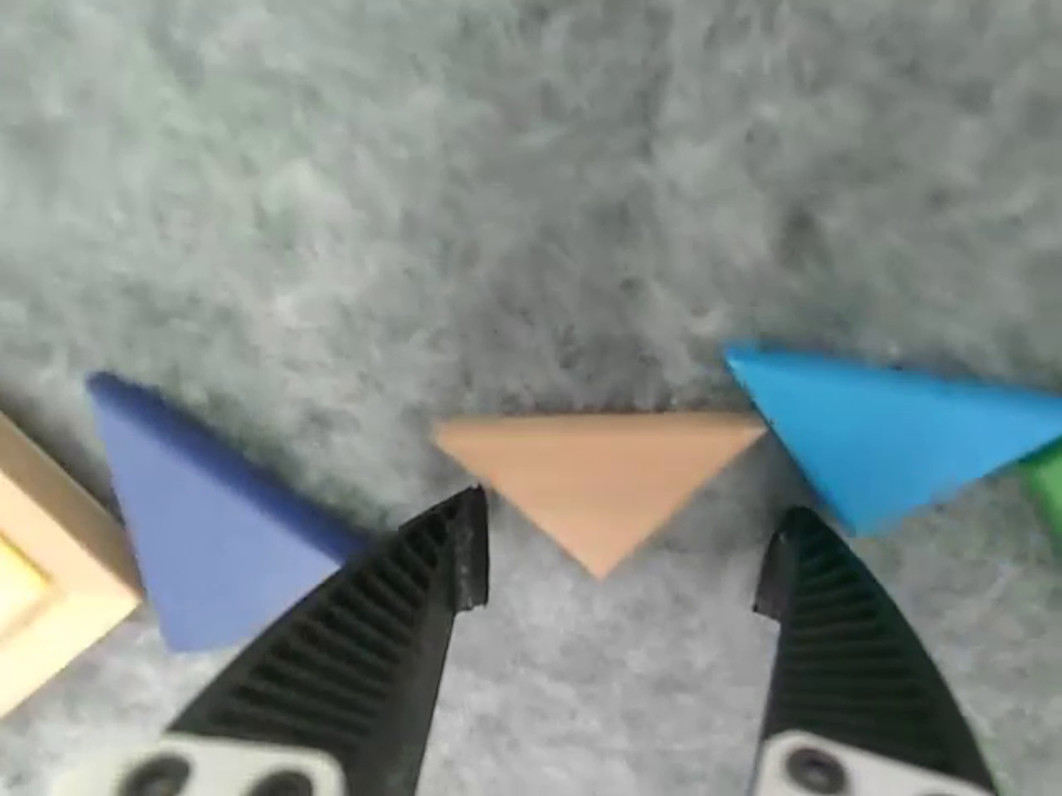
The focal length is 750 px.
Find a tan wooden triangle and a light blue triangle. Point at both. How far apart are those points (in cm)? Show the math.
Tan wooden triangle: at (598, 473), depth: about 11.0 cm
Light blue triangle: at (880, 431), depth: about 10.4 cm
Difference in the image plane: about 3.9 cm
Depth difference = 11.0 - 10.4 = 0.6 cm
Total distance = sqrt(difference in the image plane^2 + depth difference^2) = sqrt(3.9^2 + 0.6^2) = 3.9 cm
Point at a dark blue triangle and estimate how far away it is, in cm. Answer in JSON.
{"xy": [208, 523], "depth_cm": 12.3}
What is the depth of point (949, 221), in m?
0.101
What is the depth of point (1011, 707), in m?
0.126
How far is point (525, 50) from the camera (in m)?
0.100
